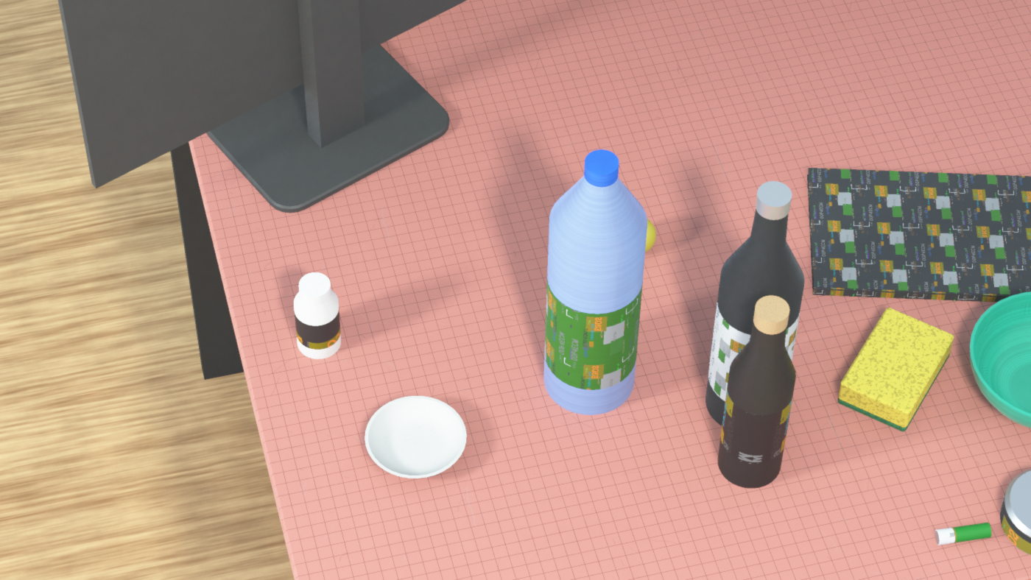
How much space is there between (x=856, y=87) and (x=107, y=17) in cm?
82.8

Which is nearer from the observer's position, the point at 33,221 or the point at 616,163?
the point at 616,163

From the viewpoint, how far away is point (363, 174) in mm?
2494

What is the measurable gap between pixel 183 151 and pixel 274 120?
11.46 inches

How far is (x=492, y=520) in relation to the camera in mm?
2234

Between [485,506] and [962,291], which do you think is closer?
[485,506]

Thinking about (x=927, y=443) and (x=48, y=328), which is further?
(x=48, y=328)

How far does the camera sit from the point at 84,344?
316.5 cm

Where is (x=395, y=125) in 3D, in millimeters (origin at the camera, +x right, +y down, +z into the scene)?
(-126, -173, 2535)

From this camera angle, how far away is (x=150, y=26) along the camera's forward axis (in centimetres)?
227.2

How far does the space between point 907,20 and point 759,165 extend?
0.281m

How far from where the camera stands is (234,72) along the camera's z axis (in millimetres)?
2391

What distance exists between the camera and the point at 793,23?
8.706ft

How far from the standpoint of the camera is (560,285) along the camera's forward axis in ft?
7.163

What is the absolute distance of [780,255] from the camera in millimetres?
2134

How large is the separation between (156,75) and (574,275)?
0.472 m

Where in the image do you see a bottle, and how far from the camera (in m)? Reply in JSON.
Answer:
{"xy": [594, 290], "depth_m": 2.166}

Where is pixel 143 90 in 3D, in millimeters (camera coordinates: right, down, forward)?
(-358, -192, 2324)
